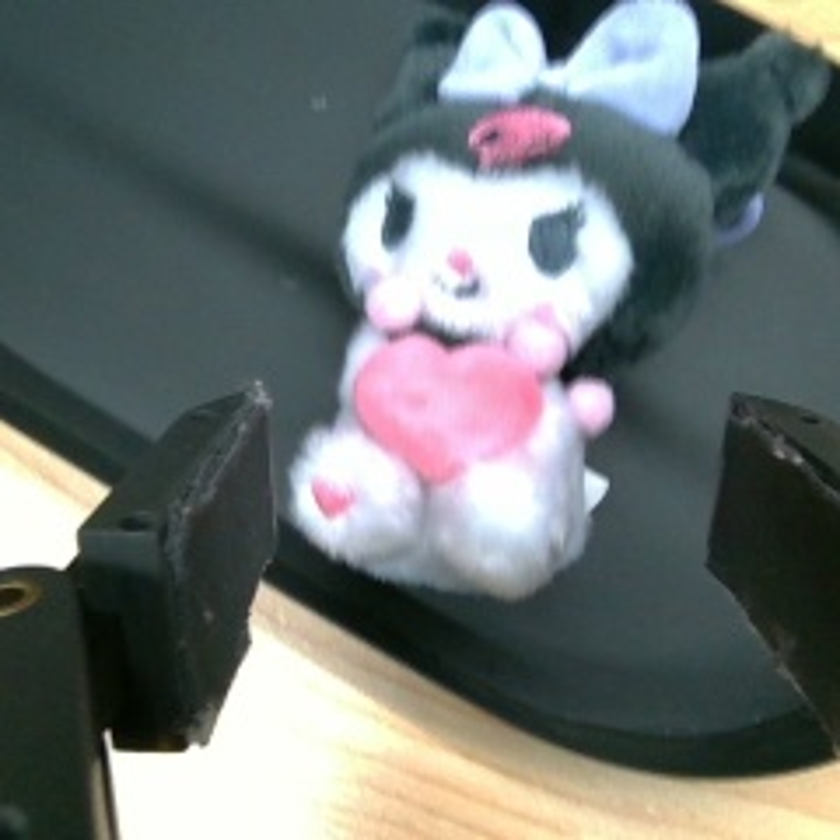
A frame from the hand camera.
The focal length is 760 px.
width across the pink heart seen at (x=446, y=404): 0.03 m
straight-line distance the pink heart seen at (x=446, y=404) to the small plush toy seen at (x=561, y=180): 0.04 m
